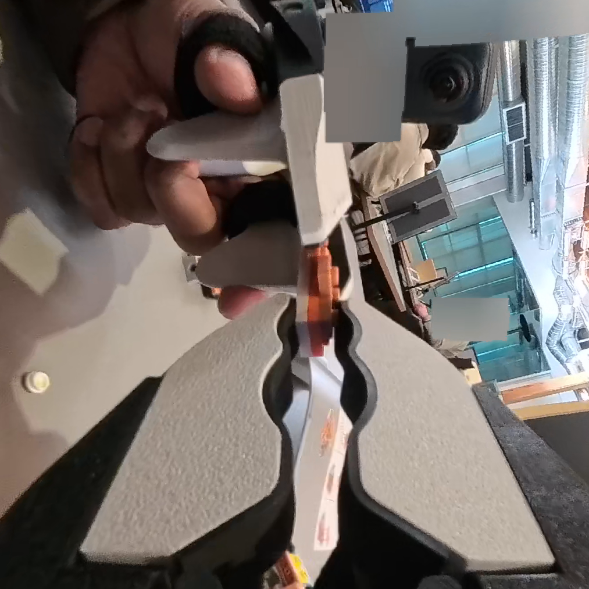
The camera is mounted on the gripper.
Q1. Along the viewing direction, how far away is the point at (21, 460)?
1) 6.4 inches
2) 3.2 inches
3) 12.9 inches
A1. 1)

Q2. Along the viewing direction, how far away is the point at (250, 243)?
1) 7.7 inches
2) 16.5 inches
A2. 1)

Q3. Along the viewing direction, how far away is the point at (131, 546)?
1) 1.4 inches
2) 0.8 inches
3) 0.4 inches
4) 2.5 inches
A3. 4)

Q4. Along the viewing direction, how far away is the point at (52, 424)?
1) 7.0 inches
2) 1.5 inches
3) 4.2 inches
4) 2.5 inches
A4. 1)

